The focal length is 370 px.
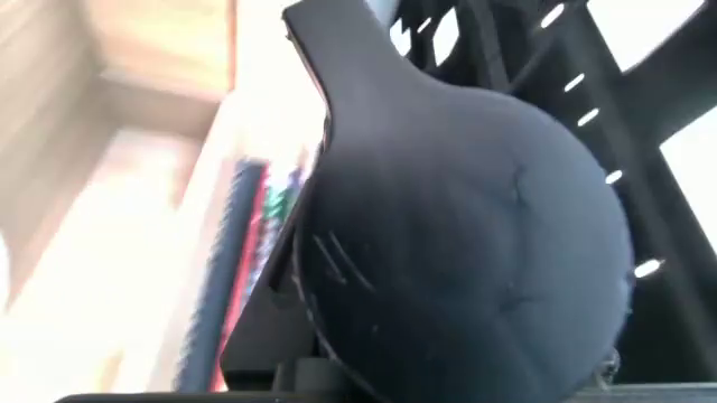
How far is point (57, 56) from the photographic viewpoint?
22.77 inches

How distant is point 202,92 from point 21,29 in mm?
281

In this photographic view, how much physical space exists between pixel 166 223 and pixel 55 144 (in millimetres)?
219

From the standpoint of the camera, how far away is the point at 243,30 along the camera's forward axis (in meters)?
0.630

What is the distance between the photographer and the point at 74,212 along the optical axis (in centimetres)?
67.7

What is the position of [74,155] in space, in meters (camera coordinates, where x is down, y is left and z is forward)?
(-0.086, 0.528, 0.673)

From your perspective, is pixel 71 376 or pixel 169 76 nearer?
pixel 71 376

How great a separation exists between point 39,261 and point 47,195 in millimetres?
114

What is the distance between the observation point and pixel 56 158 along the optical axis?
0.624 meters

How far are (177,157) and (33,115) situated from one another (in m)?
0.273

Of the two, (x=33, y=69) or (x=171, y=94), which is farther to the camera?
(x=171, y=94)

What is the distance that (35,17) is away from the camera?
518 millimetres

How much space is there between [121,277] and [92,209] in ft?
0.518

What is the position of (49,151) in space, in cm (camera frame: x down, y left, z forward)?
(-8.3, 51.6, 60.4)

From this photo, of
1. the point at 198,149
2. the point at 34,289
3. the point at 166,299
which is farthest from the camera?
the point at 198,149

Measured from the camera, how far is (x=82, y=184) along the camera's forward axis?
0.708m

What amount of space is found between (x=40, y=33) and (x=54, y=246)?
0.351m

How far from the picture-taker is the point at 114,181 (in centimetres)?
73.1

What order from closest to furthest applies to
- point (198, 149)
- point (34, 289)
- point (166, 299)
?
point (166, 299) → point (34, 289) → point (198, 149)

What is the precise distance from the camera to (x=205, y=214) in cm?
55.3

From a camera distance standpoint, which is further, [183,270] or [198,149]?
[198,149]

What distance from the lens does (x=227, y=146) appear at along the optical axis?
0.646 m

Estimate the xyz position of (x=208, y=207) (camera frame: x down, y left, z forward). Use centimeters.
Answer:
(1.1, 23.2, 56.9)
